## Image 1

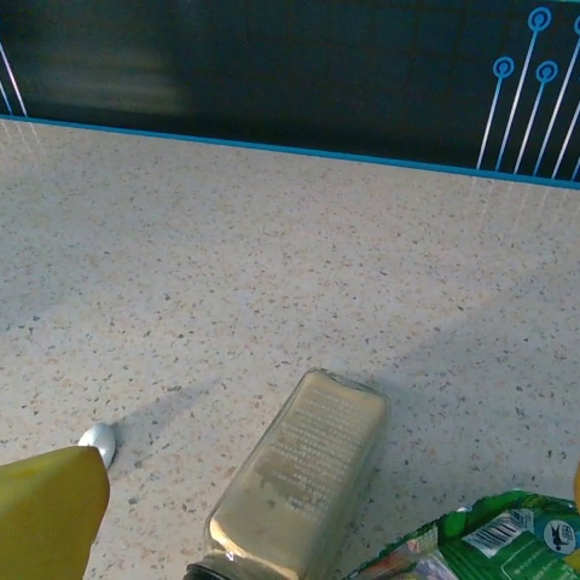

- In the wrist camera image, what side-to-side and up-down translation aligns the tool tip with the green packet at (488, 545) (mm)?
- 51 mm right, 73 mm down
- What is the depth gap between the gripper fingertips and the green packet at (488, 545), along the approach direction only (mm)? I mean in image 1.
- 36 mm
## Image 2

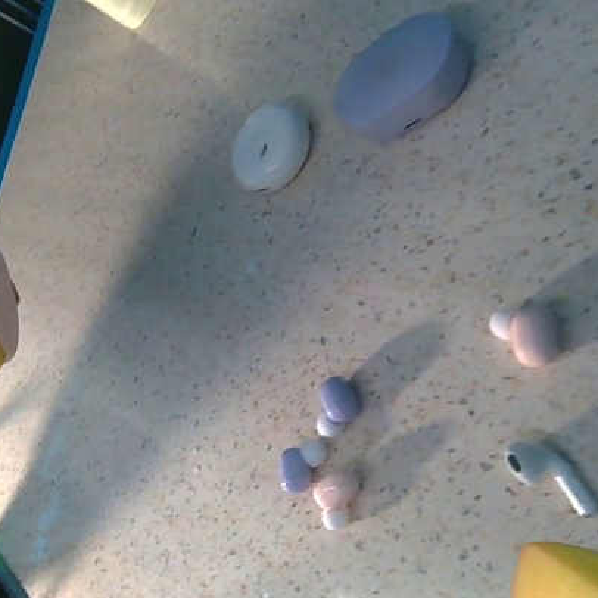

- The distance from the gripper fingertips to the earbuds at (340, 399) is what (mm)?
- 169 mm
